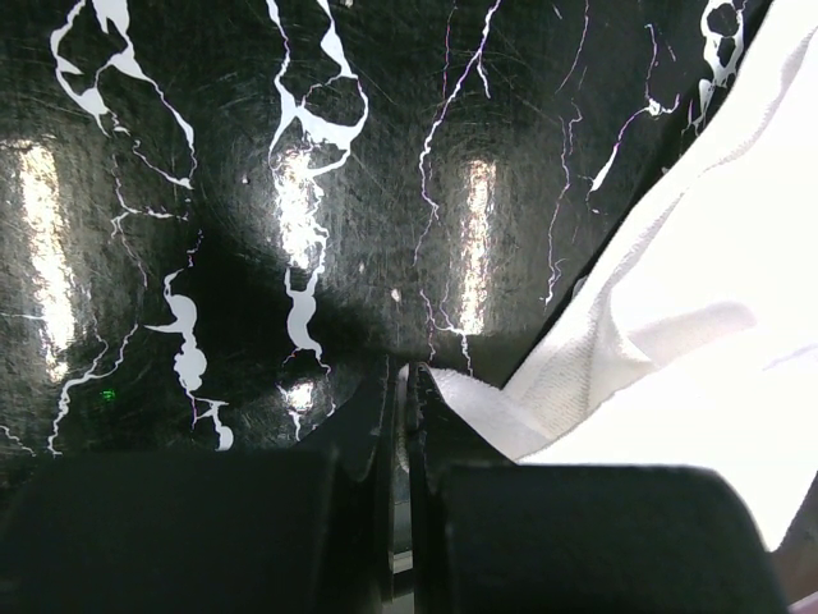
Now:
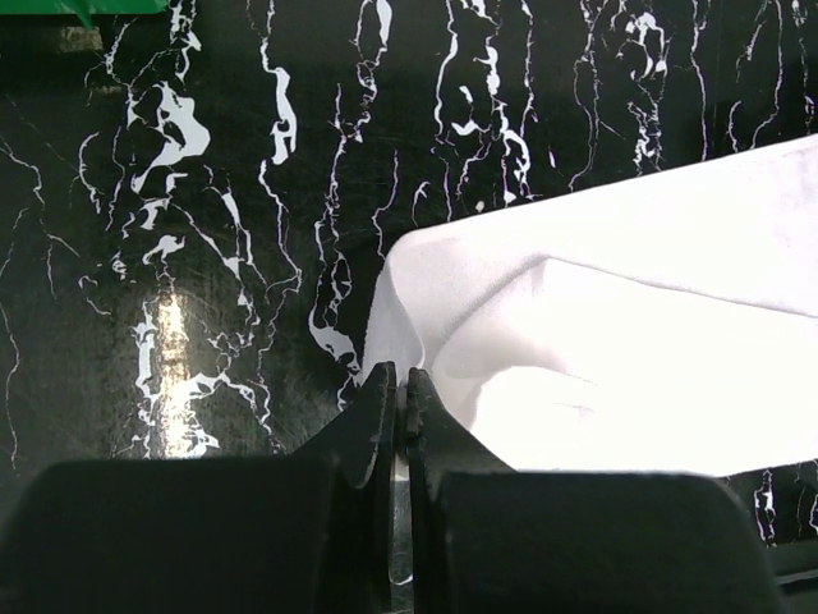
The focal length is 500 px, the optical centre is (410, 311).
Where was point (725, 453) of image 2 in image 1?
[791, 270]
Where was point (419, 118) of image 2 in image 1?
out of view
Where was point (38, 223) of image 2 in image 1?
out of view
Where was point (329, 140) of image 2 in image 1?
out of view
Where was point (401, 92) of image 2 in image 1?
out of view
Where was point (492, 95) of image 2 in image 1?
out of view
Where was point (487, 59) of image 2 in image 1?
out of view
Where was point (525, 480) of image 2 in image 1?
on the gripper
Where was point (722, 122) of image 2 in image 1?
out of view
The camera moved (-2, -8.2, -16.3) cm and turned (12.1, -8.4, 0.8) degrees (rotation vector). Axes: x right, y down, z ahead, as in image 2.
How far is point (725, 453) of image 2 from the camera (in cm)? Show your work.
Same point in image 1: (791, 270)
Lens distortion: small
Corrected for the turn = (791, 270) rotated by (-12.1, 8.4, -0.8) degrees = (925, 371)
Disparity in x = 925 − 725 = 200 px
Pixels from centre = 925 − 410 = 515 px
Depth = (focal length × move right − pixels from centre × move ahead) ÷ disparity = (500 × (-2) − 515 × (-16.3)) ÷ 200 = (-1000 − (-8394.5)) ÷ 200 = 7394.5 ÷ 200 = 37.0 cm
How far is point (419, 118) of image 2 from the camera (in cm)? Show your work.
Same point in image 1: out of view, so can't triangulate
Depth ≈ 29.5 cm
